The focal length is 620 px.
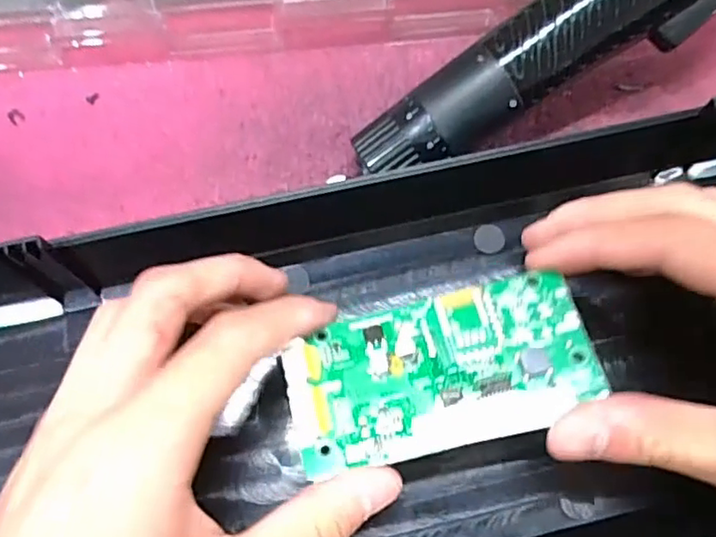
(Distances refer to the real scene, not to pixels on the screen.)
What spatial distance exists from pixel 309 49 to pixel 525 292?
15.9 centimetres

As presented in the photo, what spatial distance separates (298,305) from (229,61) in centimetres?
14.7

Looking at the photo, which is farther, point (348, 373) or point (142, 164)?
point (142, 164)

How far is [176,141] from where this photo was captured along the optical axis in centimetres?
27.1

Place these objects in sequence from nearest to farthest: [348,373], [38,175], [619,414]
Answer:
[619,414]
[348,373]
[38,175]

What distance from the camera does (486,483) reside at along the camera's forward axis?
215mm

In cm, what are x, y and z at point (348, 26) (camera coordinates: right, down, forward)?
(-0.5, -11.3, 28.9)

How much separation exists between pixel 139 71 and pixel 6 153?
0.068 m

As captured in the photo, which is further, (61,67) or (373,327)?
(61,67)

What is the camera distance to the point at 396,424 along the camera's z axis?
19.1cm

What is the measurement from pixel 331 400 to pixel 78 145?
165 millimetres

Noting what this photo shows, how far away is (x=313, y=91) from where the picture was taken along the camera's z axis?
282 millimetres

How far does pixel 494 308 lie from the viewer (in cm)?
20.4

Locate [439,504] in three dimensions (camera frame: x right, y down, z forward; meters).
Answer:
(0.028, 0.081, 0.213)

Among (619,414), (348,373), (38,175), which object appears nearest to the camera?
(619,414)

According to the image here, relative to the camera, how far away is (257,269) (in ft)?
0.698

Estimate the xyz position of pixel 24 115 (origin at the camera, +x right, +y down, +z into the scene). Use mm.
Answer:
(-147, -67, 274)

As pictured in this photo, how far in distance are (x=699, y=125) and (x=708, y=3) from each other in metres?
0.045

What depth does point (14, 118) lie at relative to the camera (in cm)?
27.4

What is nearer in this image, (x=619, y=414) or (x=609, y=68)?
(x=619, y=414)

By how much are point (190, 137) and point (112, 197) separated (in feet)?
0.136

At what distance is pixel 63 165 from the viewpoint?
0.875 ft

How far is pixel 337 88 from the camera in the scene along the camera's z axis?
28.3cm
